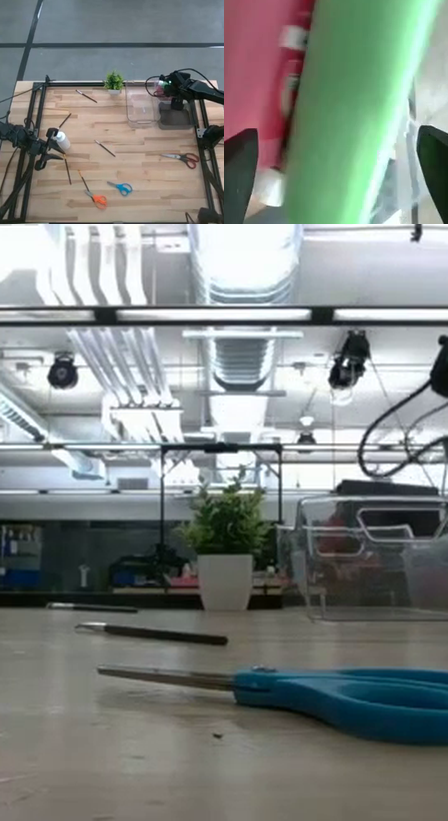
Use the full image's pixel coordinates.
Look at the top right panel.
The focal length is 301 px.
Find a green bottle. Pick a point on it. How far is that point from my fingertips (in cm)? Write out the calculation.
Where the fingertips would meet: pixel (346, 143), depth ≈ 10.9 cm
Green bottle: pixel (369, 76), depth ≈ 12.4 cm
Ahead = object depth − fingertip depth = 12.4 − 10.9 = 1.5 cm
Right of the fingertips ≈ 1.1 cm
Down from the fingertips ≈ -2.5 cm
Total distance = √(ahead² + right² + down²) = √(1.5² + 1.1² + (-2.5)²) = 3.1 cm
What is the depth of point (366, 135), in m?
0.133
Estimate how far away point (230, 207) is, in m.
0.080
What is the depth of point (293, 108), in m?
0.146
